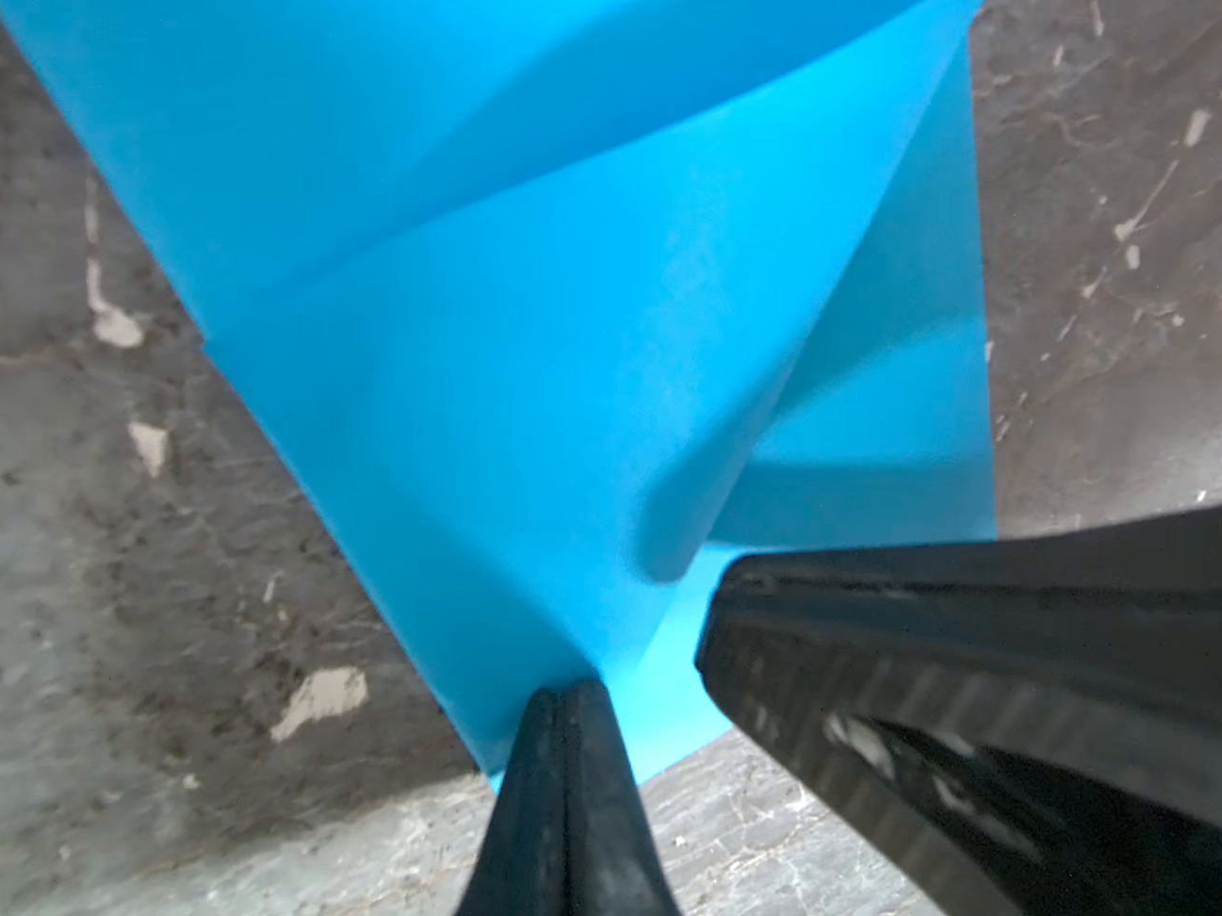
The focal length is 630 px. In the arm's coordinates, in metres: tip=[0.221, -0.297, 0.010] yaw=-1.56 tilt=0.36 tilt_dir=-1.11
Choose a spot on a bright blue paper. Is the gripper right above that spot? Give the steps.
Bright blue paper: pixel (522, 117)
Where the gripper would land: (556, 718)
Error right in the picture ≈ -0.005 m
Error up in the picture ≈ 0.081 m
Picture right, in the arm's axes = (cos(yaw), sin(yaw)) = (cos(-1.56), sin(-1.56)) = (0.011, -1.000)
Picture up, in the arm's axes = (-sin(yaw), cos(yaw)) = (1.000, 0.011)
Move = error right * picture right + error up * picture up = -0.005 * (0.011, -1.000) + 0.081 * (1.000, 0.011) = (0.081, 0.006) m
Target = tip + move = (0.221, -0.297) + (0.081, 0.006) = (0.302, -0.291) m
Length of the move = sqrt(0.081^2 + 0.006^2) = 0.081 m
Lined up (within 0.02 m)? 0.081 >= 0.02, so no
